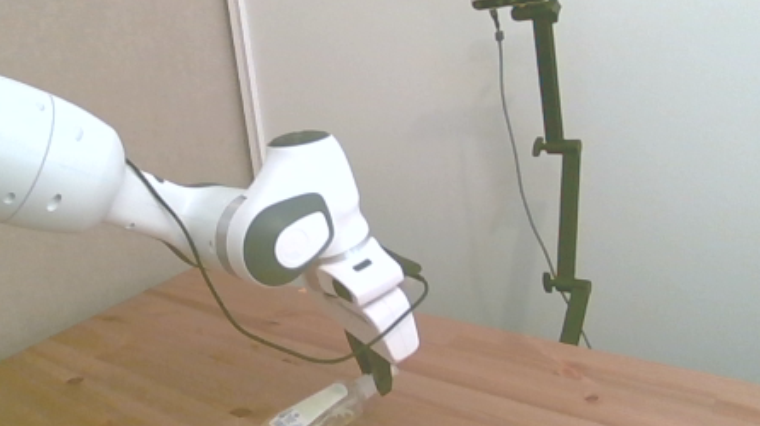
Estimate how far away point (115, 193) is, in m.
0.542
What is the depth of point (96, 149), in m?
0.514
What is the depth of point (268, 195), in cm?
66.2
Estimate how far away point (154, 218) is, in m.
0.689
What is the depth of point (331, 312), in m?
0.824
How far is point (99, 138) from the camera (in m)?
0.520
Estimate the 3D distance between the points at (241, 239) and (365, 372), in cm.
29.4
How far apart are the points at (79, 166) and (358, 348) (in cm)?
44.6
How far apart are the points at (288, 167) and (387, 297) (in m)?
0.173
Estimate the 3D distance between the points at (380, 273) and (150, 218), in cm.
24.6
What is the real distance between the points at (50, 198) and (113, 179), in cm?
5.3
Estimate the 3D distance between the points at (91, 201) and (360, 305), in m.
0.306
